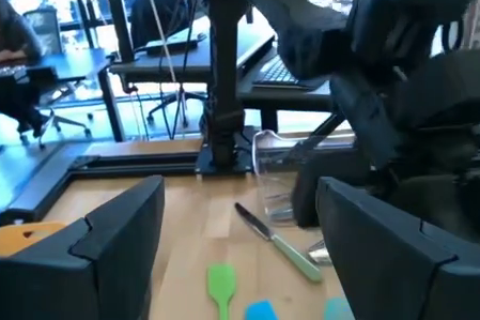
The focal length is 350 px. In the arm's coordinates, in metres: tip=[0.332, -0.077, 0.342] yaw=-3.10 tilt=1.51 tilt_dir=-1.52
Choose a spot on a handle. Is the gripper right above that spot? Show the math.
Handle: pixel (309, 270)
Spot straight below the gripper: below the picture
Offset right in the picture ≈ 0.105 m
Offset up in the picture ≈ 0.285 m
Picture right, in the arm's axes = (cos(yaw), sin(yaw)) = (cos(-3.10), sin(-3.10)) = (-0.999, -0.042)
Picture up, in the arm's axes = (-sin(yaw), cos(yaw)) = (0.042, -0.999)
Move = offset right × picture right + offset up × picture up = 0.105 × (-0.999, -0.042) + 0.285 × (0.042, -0.999) = (-0.093, -0.289) m
New position = tip + move = (0.332, -0.077) + (-0.093, -0.289) = (0.239, -0.366) m
Length of the move = √((-0.093)² + (-0.289)²) = 0.304 m
Lined up (within 0.02 m)? 0.304 ≥ 0.02, so no
